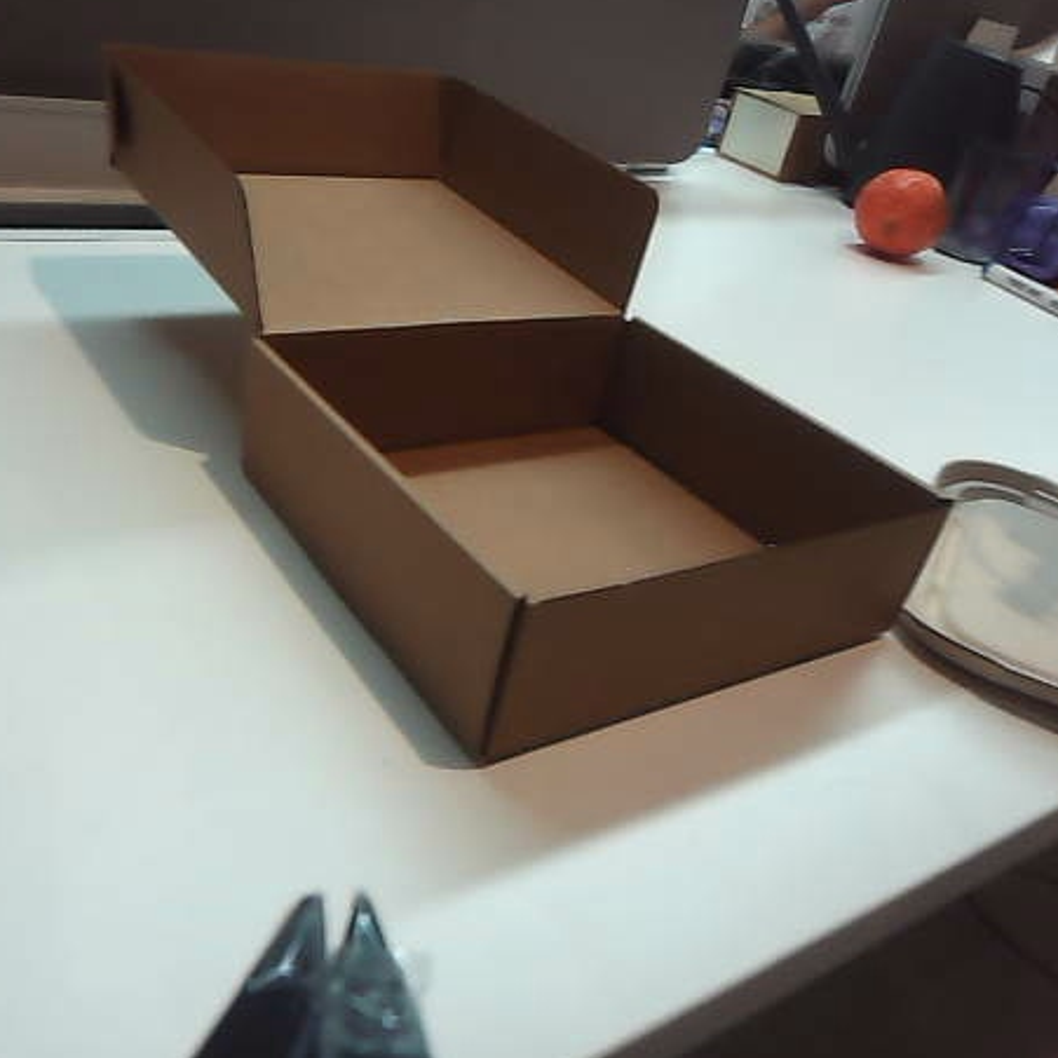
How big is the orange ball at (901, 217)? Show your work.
Real size ~ 8.1 cm
Edge pixels: (901, 167), (901, 261)
Size in pixels = 261 - 167 = 94 px
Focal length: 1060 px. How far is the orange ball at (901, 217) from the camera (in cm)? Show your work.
Depth = focal length * real size / size in pixels = 1060 * 8.1 / 94 = 91.3 cm
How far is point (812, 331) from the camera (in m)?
0.75
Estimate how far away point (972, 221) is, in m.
1.02
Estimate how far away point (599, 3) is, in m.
0.89
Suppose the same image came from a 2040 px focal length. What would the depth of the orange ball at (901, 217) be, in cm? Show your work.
Depth = focal length * real size / size in pixels = 2040 * 8.1 / 94 = 175.8 cm
